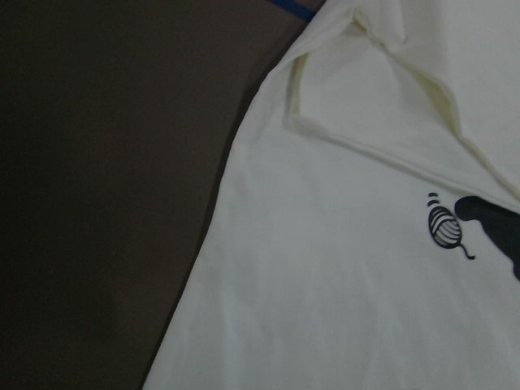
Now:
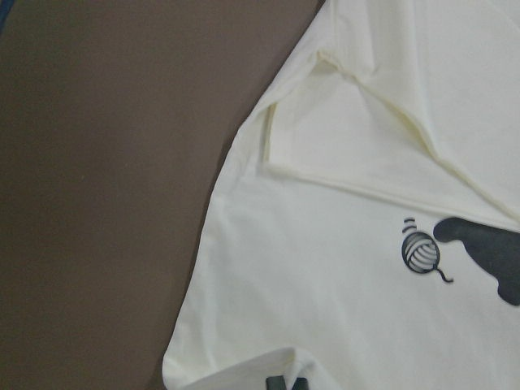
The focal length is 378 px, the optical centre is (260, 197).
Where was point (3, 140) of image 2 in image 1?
out of view
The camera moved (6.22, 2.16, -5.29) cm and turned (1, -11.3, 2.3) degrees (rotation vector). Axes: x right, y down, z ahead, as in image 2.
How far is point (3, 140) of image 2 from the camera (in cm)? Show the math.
In image 1: out of view, so can't triangulate
Depth by eye: about 25.1 cm
